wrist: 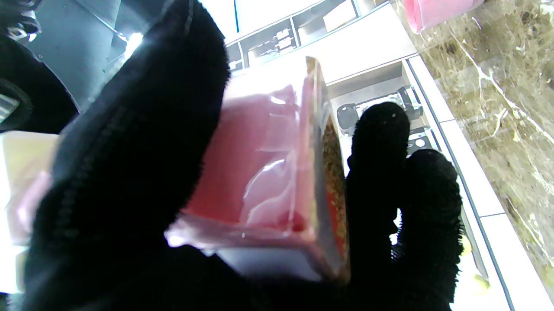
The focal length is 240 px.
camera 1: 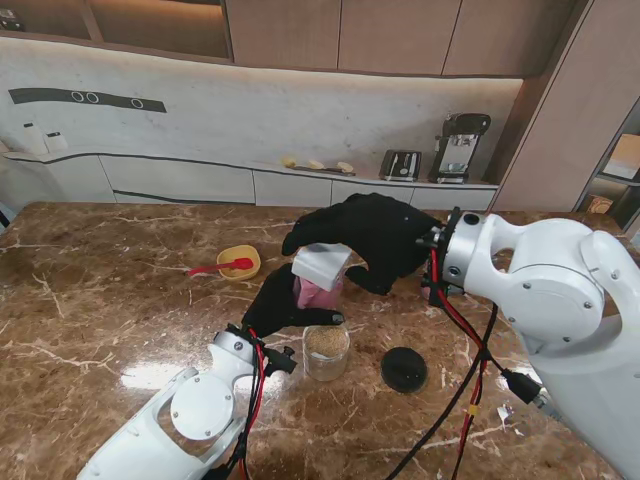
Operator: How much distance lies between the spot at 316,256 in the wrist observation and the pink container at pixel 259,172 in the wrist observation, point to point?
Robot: 1.2 in.
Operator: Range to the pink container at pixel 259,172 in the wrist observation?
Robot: 3.0 in.
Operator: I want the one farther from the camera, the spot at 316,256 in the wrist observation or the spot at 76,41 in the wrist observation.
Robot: The spot at 76,41 in the wrist observation.
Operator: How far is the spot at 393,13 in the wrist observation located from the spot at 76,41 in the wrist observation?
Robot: 109.5 in.
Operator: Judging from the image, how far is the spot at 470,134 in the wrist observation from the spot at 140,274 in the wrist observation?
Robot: 22.6 in.
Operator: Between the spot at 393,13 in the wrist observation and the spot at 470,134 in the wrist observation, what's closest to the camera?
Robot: The spot at 470,134 in the wrist observation.
